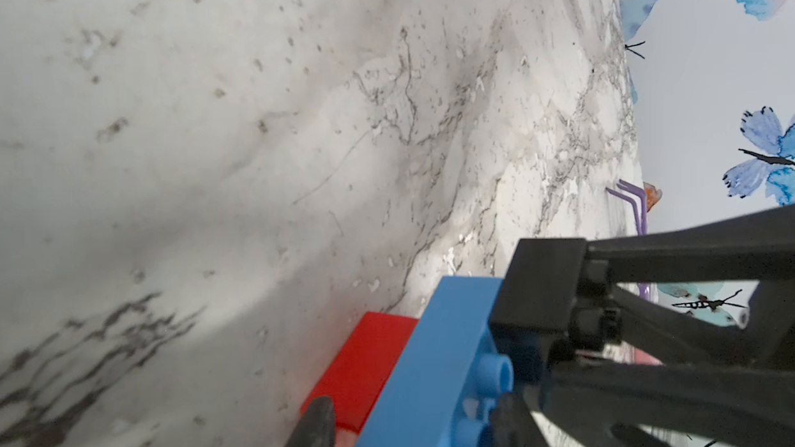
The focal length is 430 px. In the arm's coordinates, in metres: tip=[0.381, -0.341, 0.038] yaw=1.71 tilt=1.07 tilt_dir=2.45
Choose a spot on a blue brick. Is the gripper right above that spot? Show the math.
Blue brick: at (449, 329)
Where the gripper would land: (374, 403)
Offset right in the image ≈ 0.009 m
Offset up in the image ≈ 0.016 m
Image right, in the arm's axes = (cos(yaw), sin(yaw)) = (cos(1.71), sin(1.71)) = (-0.139, 0.990)
Image up, in the arm's axes = (-sin(yaw), cos(yaw)) = (-0.990, -0.139)
Move = offset right × image right + offset up × image up = 0.009 × (-0.139, 0.990) + 0.016 × (-0.990, -0.139) = (-0.017, 0.007) m
New position = tip + move = (0.381, -0.341) + (-0.017, 0.007) = (0.364, -0.334) m
Length of the move = √((-0.017)² + 0.007²) = 0.018 m
Lined up (within 0.02 m)? 0.018 < 0.02, so yes
